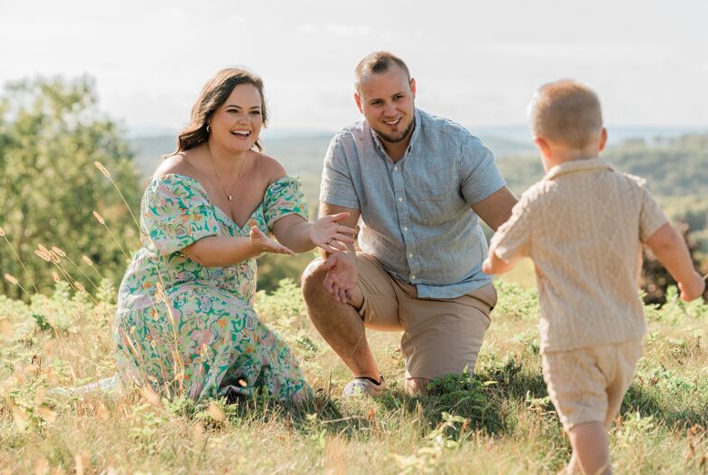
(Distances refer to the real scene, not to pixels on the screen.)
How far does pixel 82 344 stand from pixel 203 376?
171cm

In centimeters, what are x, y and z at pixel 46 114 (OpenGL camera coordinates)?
(-1138, 458, -3337)

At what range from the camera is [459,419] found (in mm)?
3974

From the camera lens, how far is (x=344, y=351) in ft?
18.4

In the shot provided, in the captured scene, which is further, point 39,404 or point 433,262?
point 433,262

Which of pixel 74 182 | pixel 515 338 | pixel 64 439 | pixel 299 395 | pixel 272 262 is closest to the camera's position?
pixel 64 439

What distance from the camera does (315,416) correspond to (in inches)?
173

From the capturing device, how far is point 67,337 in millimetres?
6899

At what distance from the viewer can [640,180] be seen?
3585 millimetres

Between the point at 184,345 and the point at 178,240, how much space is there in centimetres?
59

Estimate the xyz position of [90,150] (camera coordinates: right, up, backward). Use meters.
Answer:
(-9.45, 3.12, -32.29)

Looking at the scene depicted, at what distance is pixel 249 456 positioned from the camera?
393 centimetres

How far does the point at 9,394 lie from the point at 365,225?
97.3 inches

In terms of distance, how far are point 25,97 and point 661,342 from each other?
104ft

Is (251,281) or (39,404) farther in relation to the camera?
(251,281)

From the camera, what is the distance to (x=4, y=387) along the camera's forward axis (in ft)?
15.4

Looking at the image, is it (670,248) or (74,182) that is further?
(74,182)

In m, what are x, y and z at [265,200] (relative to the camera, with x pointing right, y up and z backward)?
(-0.55, 0.23, -5.49)

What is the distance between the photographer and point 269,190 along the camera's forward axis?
5.49 m

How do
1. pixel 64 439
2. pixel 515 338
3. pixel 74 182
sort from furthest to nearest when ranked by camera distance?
pixel 74 182 > pixel 515 338 > pixel 64 439

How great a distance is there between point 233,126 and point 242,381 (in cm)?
150

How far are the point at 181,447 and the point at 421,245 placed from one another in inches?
92.4

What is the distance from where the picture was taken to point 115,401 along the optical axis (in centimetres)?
472
